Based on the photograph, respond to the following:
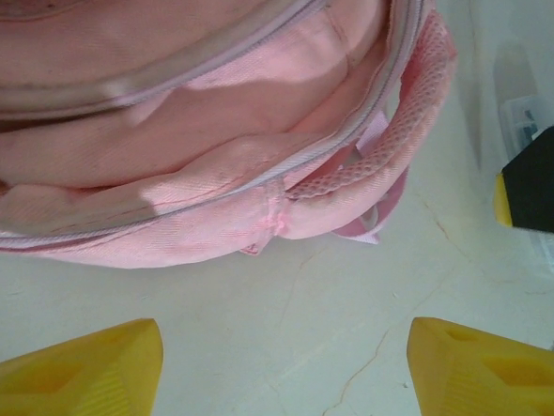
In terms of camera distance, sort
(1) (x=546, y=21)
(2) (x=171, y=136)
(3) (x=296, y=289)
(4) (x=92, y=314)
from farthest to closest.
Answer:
(1) (x=546, y=21)
(3) (x=296, y=289)
(4) (x=92, y=314)
(2) (x=171, y=136)

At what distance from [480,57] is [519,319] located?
0.202 metres

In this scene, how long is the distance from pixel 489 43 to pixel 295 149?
275 millimetres

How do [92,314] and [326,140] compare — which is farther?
[92,314]

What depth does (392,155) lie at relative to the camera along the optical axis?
0.146m

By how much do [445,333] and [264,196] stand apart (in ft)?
0.223

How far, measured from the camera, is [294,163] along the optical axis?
0.119 metres

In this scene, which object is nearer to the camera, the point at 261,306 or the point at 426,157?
the point at 261,306

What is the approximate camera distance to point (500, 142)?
0.920 feet

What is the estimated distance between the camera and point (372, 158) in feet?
0.474

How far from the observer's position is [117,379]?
0.239 feet

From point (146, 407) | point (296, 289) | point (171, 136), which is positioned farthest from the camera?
point (296, 289)

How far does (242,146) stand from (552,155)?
0.174m

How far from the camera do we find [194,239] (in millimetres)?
123

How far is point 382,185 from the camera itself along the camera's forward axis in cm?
14.6

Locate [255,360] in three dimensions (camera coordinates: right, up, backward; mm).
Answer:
(-10, -75, -183)

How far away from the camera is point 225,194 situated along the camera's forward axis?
114 millimetres

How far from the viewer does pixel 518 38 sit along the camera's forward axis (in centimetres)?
31.6

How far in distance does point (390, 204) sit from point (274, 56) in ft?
0.398

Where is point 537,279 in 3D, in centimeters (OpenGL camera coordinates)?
(19.1, -5.2, -26.9)

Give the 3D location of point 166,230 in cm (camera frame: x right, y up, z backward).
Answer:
(-3.4, -0.7, -11.5)

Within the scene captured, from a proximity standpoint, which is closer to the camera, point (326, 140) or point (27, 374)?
point (27, 374)
